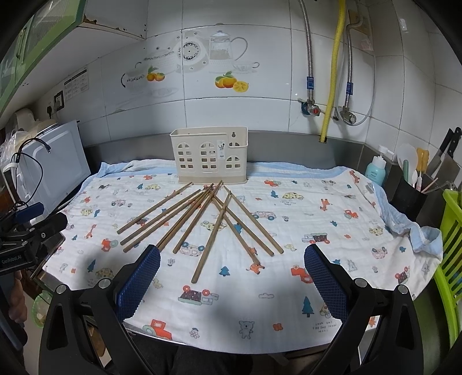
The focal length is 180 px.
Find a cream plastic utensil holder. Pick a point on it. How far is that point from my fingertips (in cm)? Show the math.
Where the fingertips would meet: pixel (231, 245), depth ≈ 12.9 cm
Cream plastic utensil holder: pixel (209, 155), depth ≈ 43.4 cm
Forward = object depth − fingertip depth = 43.4 − 12.9 = 30.5 cm
Right of the fingertips ≈ -5.3 cm
Down from the fingertips ≈ -13.8 cm
Straight-line distance = √(forward² + right² + down²) = √(30.5² + (-5.3)² + (-13.8)²) = 33.9 cm
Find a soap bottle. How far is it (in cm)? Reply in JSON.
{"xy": [376, 168], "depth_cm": 39.0}
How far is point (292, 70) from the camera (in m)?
0.41
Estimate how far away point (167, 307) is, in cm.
20.8
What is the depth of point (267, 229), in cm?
33.9
